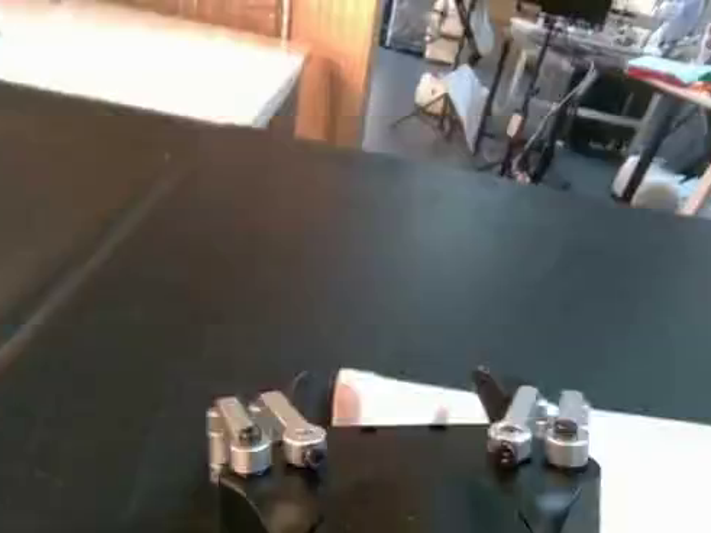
**depth check: point (467, 352) vs point (103, 38), which is farther
A: point (103, 38) B: point (467, 352)**
A

**Could you work out the distance between point (103, 38) and the shirt at (403, 403)?
A: 80.0cm B: 163.1cm C: 332.6cm**
A

**If I'm looking through this camera, how far away is the shirt at (403, 403)?
A: 103.5cm B: 24.8cm C: 12.1cm D: 50.6cm**
B

